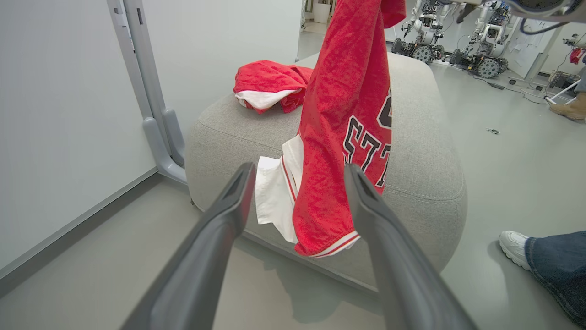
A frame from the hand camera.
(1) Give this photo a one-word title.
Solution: Laundry
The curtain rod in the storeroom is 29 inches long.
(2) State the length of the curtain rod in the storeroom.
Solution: 29 inches
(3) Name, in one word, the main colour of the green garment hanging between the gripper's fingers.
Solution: Red
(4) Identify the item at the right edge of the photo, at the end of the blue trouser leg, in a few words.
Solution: A white shoe
(5) Which one is less deep in the scene, the surface at (x=85, y=265) or the surface at (x=109, y=193)? Answer in a sentence.
Solution: Of the surface at (x=85, y=265) and the surface at (x=109, y=193), the lower depth value goes to the surface at (x=85, y=265).
(6) How far back from the lens is the seat @ (x=425, y=151), in cm? Answer in a sentence.
Solution: The picture puts the seat @ (x=425, y=151) at a depth of 39.2 cm.
